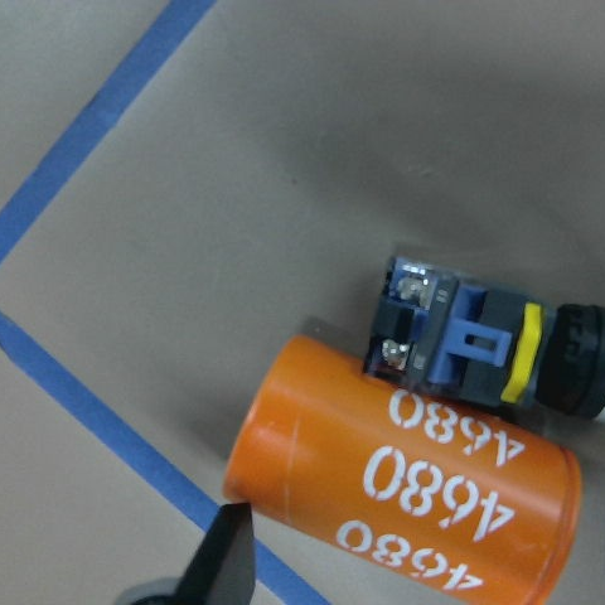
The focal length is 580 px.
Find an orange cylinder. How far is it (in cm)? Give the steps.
Pixel: (444, 494)
Edges: (250, 410), (569, 548)
Span in the image = sqrt((569 - 250)^2 + (548 - 410)^2) = 348 px
Actual span ≈ 8.0 cm
Depth = focal length * actual span / span in the image = 580 * 8.0 / 348 = 13.3 cm
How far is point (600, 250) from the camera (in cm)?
17.1
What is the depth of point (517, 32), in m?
0.166
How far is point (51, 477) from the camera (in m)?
0.185
